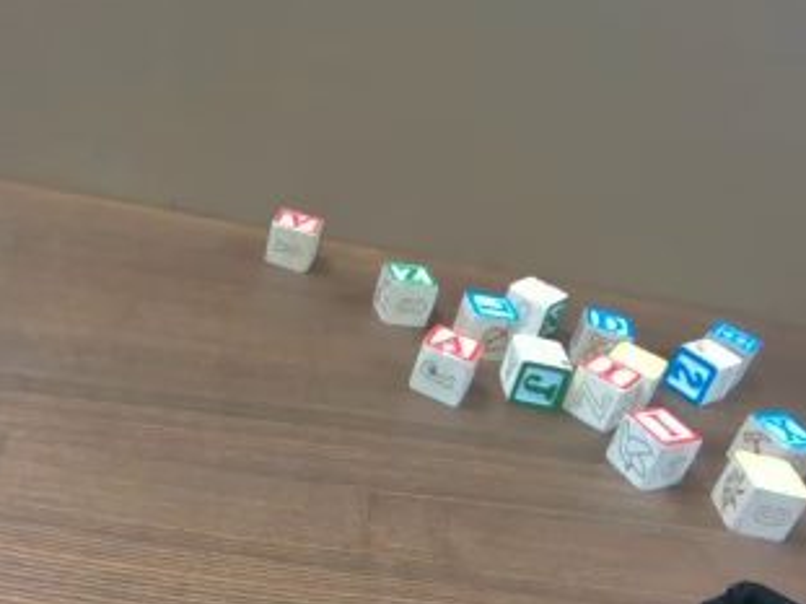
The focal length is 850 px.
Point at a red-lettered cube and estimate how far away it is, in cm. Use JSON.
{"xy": [599, 403], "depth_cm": 47.0}
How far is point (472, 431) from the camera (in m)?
0.45
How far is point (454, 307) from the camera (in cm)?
57.7
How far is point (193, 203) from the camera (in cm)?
61.9
